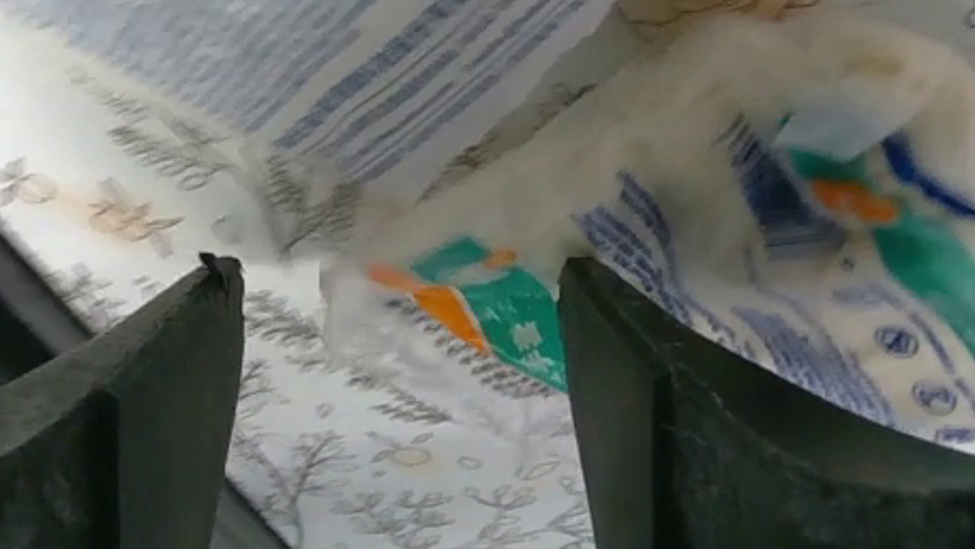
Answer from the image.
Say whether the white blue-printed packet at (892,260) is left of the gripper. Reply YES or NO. NO
